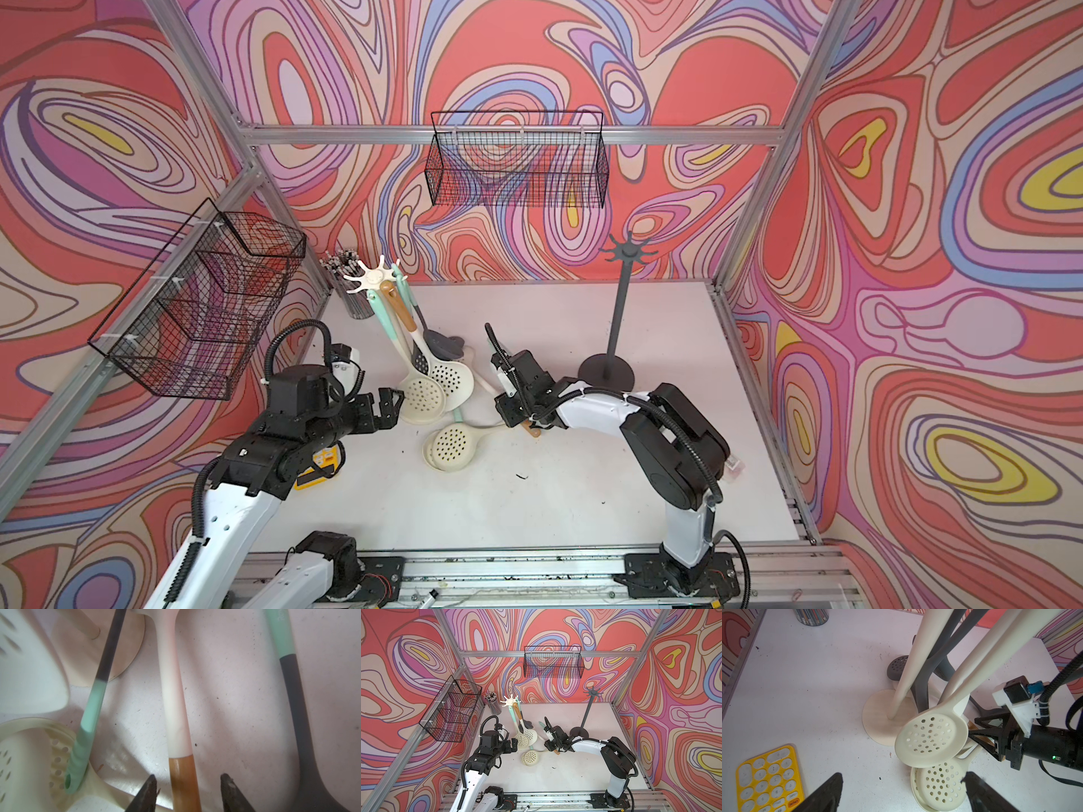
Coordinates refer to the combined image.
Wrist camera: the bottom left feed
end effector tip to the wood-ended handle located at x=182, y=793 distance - 0.9 centimetres.
